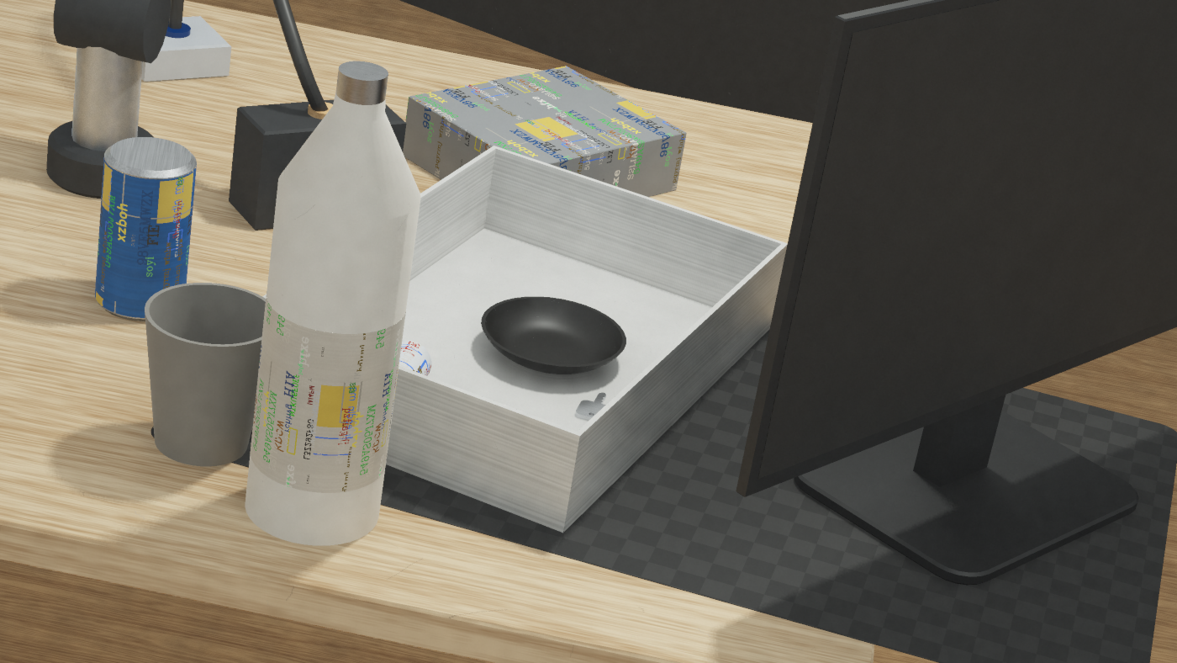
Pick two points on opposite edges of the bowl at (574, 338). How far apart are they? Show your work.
True span ≈ 10.8 cm
Opposite edges: (482, 325), (625, 346)
Apparent span = sqrt((625 - 482)^2 + (346 - 325)^2) = 145 px
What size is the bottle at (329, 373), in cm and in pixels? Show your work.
True span ≈ 31.7 cm
Opposite edges: (312, 544), (362, 61)
Apparent span = sqrt((362 - 312)^2 + (544 - 61)^2) = 486 px
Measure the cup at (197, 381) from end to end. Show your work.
True span ≈ 12.4 cm
Opposite edges: (189, 465), (207, 283)
Apparent span = sqrt((207 - 189)^2 + (465 - 283)^2) = 183 px
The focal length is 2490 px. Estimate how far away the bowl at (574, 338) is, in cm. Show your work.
Distance from the camera = focal length * true span / apparent span = 2490 * 10.8 / 145 = 185.5 cm
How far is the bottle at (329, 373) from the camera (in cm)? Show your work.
Distance from the camera = focal length * true span / apparent span = 2490 * 31.7 / 486 = 162.4 cm
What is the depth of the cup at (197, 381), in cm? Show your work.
Distance from the camera = focal length * true span / apparent span = 2490 * 12.4 / 183 = 168.7 cm
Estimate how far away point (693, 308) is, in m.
1.98
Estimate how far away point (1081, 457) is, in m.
1.84
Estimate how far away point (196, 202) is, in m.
2.02
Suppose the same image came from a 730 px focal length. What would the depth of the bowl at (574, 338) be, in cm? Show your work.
Distance from the camera = focal length * true span / apparent span = 730 * 10.8 / 145 = 54.4 cm
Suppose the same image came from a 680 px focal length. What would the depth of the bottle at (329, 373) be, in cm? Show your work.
Distance from the camera = focal length * true span / apparent span = 680 * 31.7 / 486 = 44.4 cm
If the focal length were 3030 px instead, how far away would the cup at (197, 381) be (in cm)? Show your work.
Distance from the camera = focal length * true span / apparent span = 3030 * 12.4 / 183 = 205.3 cm
